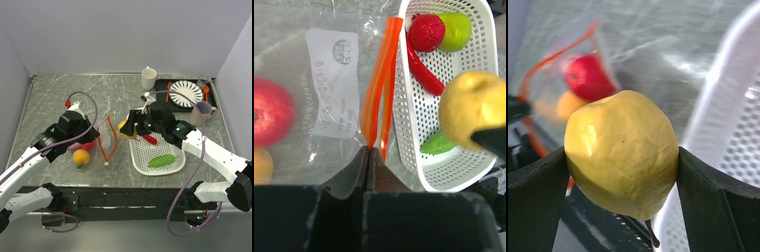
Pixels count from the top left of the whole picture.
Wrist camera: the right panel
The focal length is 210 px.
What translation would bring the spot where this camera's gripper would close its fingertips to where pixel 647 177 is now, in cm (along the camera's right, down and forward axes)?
(1.6, 1.1, -3.6)

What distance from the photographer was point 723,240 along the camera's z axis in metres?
0.07

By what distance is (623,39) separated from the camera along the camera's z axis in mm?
394

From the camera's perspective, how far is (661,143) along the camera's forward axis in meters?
0.12

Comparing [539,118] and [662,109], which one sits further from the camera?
[539,118]

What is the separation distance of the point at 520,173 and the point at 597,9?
43.1 centimetres

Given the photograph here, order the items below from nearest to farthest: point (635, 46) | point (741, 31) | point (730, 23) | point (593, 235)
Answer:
point (741, 31) < point (730, 23) < point (635, 46) < point (593, 235)

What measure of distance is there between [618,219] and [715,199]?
1.191 feet

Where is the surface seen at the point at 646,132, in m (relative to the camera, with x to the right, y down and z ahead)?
(0.007, 0.004, 0.116)

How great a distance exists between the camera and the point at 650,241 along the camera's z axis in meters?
0.36

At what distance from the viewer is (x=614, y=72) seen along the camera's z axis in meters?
0.41

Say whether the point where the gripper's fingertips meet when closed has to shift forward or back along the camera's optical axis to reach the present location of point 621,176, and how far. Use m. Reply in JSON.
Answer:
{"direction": "back", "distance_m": 0.039}

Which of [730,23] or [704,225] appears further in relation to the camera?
[730,23]

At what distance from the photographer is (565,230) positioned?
480mm

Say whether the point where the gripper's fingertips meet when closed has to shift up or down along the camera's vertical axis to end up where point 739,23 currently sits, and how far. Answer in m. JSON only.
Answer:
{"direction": "up", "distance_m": 0.121}

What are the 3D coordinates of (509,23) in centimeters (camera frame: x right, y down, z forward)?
(-35.6, -29.3, 57.4)

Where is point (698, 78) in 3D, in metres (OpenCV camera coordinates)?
(0.098, -0.074, 0.317)

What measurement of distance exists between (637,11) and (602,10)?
0.09 metres

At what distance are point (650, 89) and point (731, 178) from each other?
287 mm

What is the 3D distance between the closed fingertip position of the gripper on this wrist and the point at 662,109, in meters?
0.21

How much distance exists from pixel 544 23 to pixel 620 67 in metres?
0.30

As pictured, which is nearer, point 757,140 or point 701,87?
point 757,140

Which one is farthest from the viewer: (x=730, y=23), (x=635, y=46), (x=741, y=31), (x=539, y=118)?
(x=539, y=118)

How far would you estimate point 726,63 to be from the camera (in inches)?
8.55

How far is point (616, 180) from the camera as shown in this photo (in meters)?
0.11

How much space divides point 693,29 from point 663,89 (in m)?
0.10

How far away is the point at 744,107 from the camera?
27.9 centimetres
